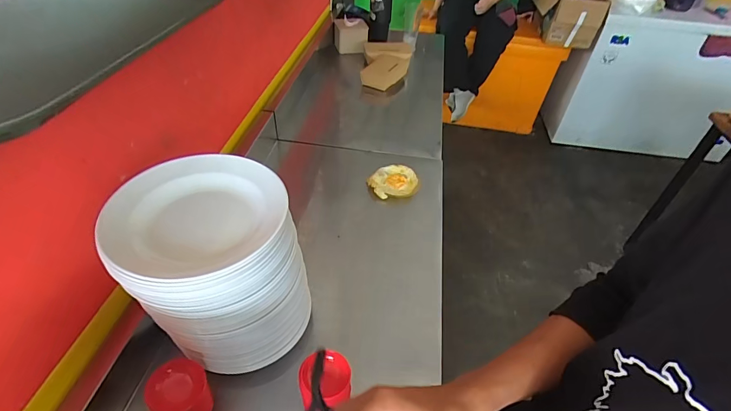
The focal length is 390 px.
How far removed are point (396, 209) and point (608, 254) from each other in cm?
168.0

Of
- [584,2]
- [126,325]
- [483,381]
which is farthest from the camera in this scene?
[584,2]

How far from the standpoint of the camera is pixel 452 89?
2.515m

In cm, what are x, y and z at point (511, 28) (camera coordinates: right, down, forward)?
(97.3, -118.1, 257.9)

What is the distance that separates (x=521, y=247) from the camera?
209.5cm

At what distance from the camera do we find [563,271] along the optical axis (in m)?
1.944

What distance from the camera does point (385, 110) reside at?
58.90 inches

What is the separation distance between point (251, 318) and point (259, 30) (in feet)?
3.018

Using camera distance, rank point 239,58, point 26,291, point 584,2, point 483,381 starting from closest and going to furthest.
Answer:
1. point 483,381
2. point 26,291
3. point 239,58
4. point 584,2

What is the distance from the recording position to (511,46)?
242.5 centimetres

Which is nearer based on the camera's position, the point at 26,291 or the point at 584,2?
the point at 26,291

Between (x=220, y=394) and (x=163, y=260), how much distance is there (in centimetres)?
28.6

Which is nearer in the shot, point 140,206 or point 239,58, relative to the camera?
point 140,206

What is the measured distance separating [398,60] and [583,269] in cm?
141.1

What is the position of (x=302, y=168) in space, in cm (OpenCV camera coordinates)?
(-18.2, -10.8, 111.9)

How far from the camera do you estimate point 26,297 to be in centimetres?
45.9

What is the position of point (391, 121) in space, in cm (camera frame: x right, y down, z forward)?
(10.4, -33.5, 154.3)

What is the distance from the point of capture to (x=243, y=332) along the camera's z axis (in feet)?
1.735

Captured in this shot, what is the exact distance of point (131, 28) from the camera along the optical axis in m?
0.729

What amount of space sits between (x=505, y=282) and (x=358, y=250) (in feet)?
4.079

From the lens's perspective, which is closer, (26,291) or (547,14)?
(26,291)

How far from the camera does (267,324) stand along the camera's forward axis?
21.83 inches

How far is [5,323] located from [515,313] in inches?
66.69
